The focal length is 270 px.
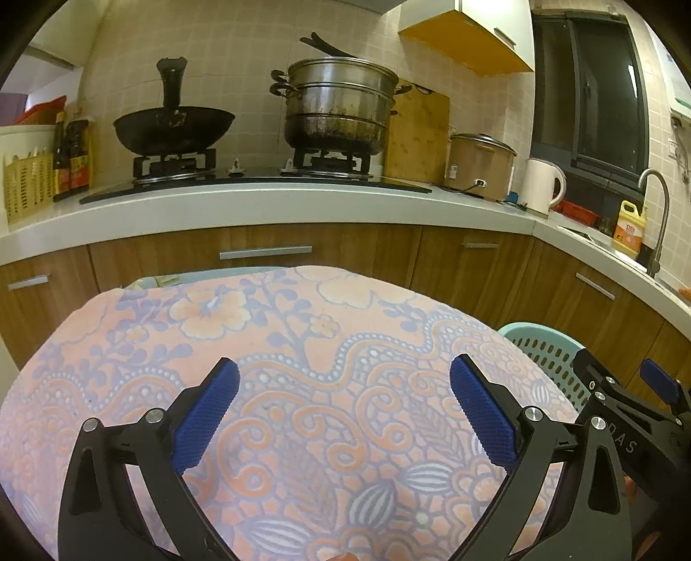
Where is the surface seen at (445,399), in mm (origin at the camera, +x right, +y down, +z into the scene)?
(81, 92, 192)

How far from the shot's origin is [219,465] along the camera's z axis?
121 mm

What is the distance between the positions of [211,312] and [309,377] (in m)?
0.123

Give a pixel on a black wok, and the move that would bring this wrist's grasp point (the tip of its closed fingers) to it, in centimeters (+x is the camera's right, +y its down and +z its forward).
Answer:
(173, 130), offset (-33.2, -33.7, 23.6)

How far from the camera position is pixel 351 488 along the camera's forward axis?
0.405 ft

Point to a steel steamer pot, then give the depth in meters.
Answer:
(339, 108), 0.506 meters

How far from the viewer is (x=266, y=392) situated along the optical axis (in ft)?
0.585

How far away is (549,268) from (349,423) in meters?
0.756

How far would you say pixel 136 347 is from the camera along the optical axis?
0.181 m

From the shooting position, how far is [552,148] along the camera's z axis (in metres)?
0.923

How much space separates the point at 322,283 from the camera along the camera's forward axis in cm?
32.4

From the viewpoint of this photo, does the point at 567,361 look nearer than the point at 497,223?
Yes

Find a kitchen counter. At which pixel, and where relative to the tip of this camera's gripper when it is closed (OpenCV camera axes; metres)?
(259, 207), offset (-0.118, -0.144, 0.212)

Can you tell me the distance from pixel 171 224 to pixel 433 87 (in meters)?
1.167

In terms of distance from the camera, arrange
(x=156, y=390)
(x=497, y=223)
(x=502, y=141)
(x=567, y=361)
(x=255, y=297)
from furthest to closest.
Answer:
(x=502, y=141)
(x=497, y=223)
(x=567, y=361)
(x=255, y=297)
(x=156, y=390)

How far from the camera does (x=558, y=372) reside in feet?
1.265

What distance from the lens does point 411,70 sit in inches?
32.12

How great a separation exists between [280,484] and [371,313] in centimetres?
19.8

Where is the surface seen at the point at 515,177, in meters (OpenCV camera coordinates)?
(0.841, -0.540, 1.040)

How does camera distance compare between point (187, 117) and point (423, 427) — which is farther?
point (187, 117)
